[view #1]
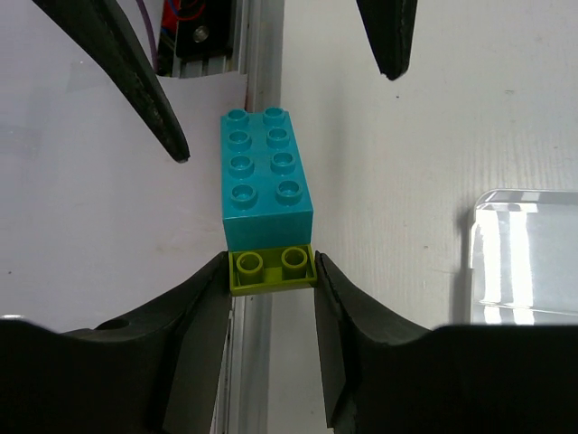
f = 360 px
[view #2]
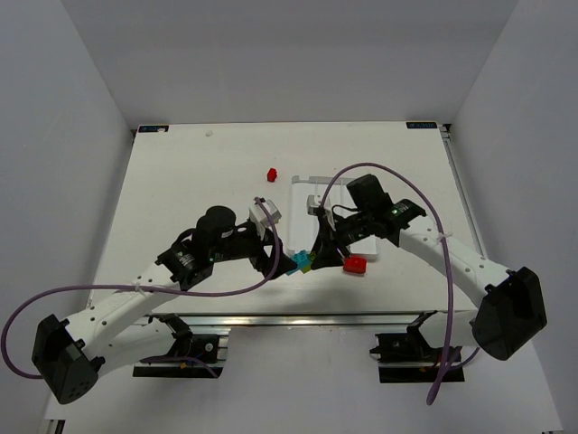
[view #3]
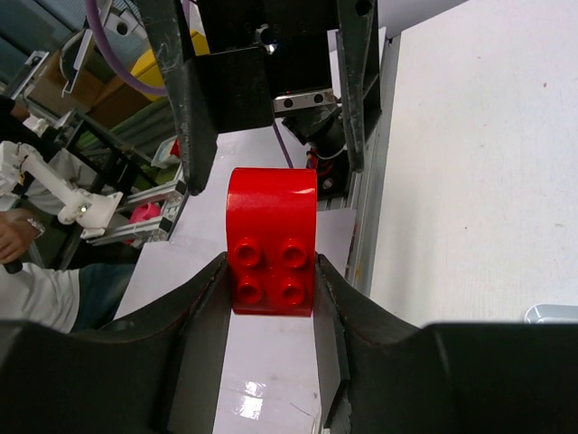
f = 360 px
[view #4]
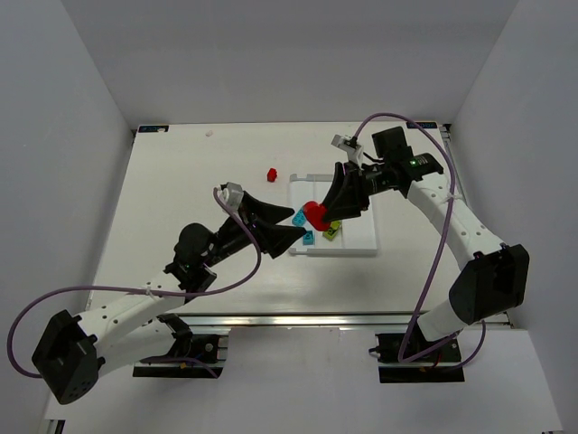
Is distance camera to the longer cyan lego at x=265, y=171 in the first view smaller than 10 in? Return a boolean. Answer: True
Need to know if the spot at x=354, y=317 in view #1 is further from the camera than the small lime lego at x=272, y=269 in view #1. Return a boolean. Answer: False
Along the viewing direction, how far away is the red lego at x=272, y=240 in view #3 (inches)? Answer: 5.0 in or so.
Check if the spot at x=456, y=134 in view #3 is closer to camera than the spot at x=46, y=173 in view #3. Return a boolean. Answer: True
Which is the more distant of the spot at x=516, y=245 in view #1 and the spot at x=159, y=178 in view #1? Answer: That's the spot at x=159, y=178 in view #1.
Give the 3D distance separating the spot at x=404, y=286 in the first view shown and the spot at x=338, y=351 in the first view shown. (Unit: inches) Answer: Around 9.0 in, point to point.
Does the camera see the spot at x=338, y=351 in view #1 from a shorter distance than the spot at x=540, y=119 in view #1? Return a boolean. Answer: True
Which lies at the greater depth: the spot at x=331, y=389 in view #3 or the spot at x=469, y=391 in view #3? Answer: It's the spot at x=331, y=389 in view #3.
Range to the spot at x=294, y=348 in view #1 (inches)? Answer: I'd estimate 12.2 in.
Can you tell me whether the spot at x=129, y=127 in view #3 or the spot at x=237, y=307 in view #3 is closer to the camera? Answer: The nearer one is the spot at x=237, y=307 in view #3.
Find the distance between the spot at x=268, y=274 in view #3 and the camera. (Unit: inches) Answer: Maybe 5.1 in.
